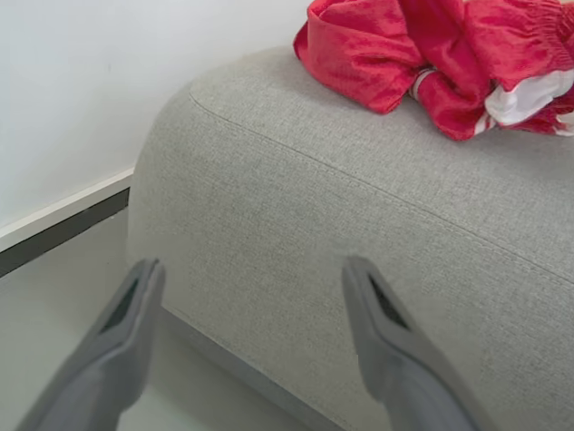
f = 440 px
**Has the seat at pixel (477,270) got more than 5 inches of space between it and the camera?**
yes

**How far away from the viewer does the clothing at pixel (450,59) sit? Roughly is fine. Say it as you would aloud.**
fifteen inches

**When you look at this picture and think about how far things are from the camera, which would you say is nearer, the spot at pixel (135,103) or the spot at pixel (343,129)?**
the spot at pixel (343,129)

